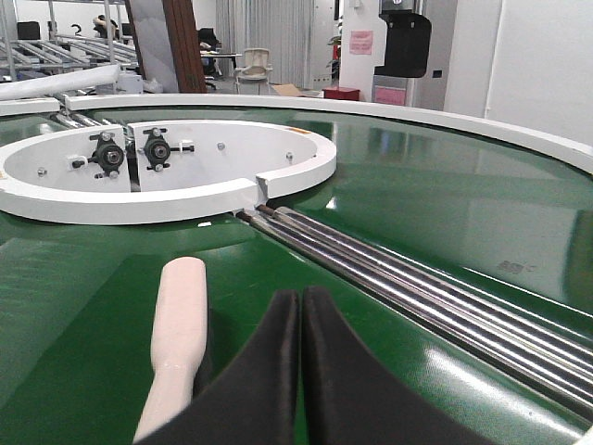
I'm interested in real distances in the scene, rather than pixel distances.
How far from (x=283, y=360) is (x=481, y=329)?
1.270 ft

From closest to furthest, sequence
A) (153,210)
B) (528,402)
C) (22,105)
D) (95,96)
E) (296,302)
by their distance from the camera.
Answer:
(296,302) → (528,402) → (153,210) → (22,105) → (95,96)

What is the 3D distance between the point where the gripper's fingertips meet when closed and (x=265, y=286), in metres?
0.37

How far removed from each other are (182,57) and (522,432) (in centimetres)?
199.4

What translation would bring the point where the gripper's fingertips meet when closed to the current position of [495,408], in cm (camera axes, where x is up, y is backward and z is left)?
(-11.5, -21.1, -14.0)

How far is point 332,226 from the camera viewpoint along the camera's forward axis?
64.9 cm

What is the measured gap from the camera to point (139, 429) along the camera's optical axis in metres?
0.22

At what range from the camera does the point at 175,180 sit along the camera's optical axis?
3.794 feet

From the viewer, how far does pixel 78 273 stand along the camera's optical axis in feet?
1.64

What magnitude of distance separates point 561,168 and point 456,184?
288 mm

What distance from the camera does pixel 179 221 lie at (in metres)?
0.64

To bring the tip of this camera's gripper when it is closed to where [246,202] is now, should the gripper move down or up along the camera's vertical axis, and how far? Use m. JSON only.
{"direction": "up", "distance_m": 0.035}

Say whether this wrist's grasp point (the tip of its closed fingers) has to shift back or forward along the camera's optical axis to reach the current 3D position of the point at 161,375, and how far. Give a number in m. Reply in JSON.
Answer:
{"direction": "forward", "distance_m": 0.144}

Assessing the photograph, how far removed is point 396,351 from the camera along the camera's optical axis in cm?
38.8

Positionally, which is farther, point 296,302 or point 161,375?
point 161,375

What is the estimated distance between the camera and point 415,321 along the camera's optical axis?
1.414 ft

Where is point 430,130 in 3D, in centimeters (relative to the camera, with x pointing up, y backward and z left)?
(21.8, -132.1, -37.6)

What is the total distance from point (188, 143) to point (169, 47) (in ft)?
3.50

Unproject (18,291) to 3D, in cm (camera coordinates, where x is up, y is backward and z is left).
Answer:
(-8.6, -46.4, 28.3)

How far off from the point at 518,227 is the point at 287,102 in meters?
1.18

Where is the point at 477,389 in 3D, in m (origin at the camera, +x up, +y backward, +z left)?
(-0.139, -0.349, -0.134)

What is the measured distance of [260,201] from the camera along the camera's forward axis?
70.2 centimetres

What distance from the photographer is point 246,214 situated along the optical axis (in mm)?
672

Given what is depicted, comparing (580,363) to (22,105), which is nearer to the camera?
(580,363)

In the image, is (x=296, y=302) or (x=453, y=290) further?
(x=453, y=290)

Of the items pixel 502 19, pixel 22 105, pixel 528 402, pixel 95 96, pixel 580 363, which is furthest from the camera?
pixel 502 19

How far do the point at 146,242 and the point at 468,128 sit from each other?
39.84 inches
